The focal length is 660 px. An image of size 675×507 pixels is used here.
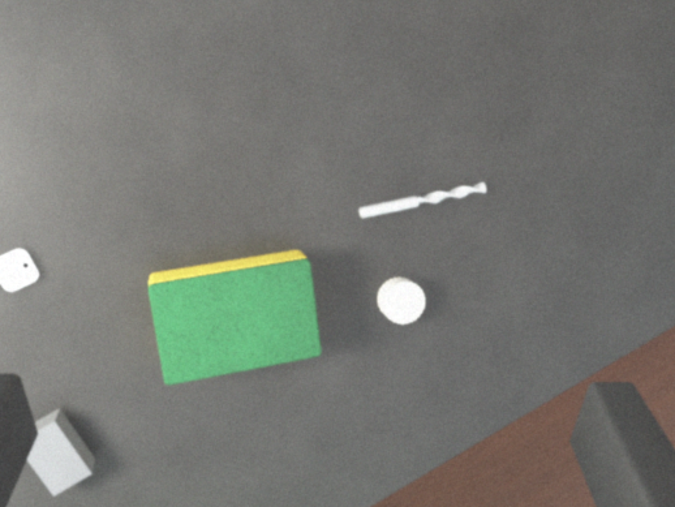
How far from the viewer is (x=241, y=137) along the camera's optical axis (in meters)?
0.431

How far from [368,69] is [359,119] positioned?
33mm

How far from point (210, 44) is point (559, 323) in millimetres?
330

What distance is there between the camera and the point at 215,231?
439mm

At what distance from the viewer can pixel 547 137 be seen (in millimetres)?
484

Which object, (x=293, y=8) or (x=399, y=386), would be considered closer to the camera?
(x=293, y=8)

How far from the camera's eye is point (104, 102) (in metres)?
0.406

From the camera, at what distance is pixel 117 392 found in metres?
0.444

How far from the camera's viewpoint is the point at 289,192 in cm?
44.6

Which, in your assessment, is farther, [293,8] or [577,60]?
[577,60]

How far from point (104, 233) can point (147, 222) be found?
2.8 centimetres

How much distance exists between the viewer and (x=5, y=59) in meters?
0.388

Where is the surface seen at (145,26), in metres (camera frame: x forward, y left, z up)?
(0.403, 0.120, 0.141)

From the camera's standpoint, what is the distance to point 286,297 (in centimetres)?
42.5

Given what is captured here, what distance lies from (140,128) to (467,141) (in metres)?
0.225

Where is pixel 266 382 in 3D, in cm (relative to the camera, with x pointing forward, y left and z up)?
(46.9, 5.1, -9.2)

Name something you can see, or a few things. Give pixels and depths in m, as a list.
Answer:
- cap [400, 300]: 0.466 m
- sponge [235, 316]: 0.419 m
- block [59, 454]: 0.423 m
- key [5, 274]: 0.409 m

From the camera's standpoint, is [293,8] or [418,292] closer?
[293,8]
